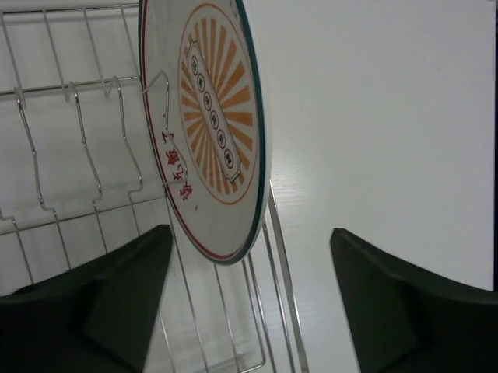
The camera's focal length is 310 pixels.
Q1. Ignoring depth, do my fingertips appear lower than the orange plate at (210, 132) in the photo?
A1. Yep.

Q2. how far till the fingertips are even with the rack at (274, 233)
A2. Along where the gripper points, the separation between its tips and the rack at (274, 233) is 4.1 inches.

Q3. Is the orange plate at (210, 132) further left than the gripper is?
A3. yep

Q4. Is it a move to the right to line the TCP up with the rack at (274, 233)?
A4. yep

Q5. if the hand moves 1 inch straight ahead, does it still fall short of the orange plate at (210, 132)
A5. yep

